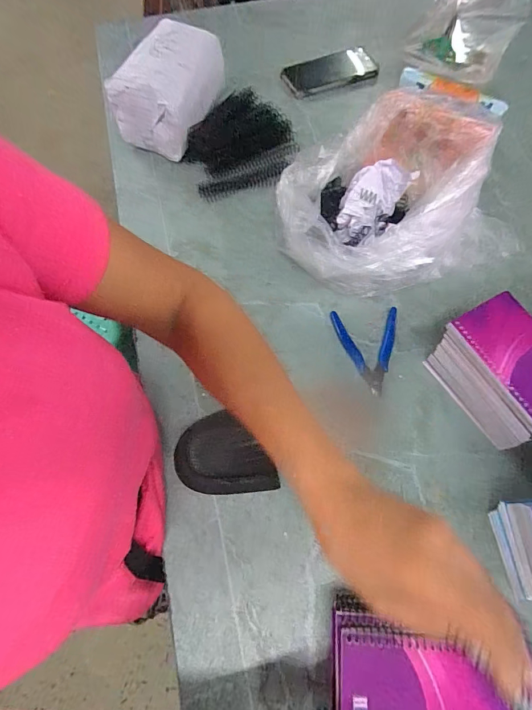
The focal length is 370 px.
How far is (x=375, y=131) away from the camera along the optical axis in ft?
1.734

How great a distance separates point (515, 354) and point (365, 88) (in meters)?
0.603

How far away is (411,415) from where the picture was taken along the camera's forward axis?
0.448 meters

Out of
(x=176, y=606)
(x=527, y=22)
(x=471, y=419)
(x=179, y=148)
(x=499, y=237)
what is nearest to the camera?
(x=176, y=606)

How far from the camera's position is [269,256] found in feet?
1.776

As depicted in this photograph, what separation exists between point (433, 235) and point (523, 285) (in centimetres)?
18.0

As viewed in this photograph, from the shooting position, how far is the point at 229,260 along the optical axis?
54.7cm

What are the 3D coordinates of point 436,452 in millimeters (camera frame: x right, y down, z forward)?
(198, 113, 430)

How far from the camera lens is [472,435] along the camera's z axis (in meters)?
0.434

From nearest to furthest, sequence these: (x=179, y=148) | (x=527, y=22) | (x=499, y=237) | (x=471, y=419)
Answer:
(x=471, y=419)
(x=499, y=237)
(x=179, y=148)
(x=527, y=22)

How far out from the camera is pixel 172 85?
0.553m

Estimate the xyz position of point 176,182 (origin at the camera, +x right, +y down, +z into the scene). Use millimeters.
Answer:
(-145, -279, 601)

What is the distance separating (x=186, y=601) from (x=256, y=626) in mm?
74

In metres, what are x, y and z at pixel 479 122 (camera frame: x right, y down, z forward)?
(0.273, -0.296, 0.474)

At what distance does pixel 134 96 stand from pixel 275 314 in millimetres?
390

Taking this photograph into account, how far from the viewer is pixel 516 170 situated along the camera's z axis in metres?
0.620

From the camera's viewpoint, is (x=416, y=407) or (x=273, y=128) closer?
(x=416, y=407)

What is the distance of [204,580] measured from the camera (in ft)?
1.255

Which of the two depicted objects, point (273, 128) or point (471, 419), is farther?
point (273, 128)

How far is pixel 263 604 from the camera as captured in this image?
14.73 inches

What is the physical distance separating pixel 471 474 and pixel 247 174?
0.535 meters

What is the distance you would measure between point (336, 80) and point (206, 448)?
2.321ft

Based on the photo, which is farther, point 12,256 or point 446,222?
point 446,222
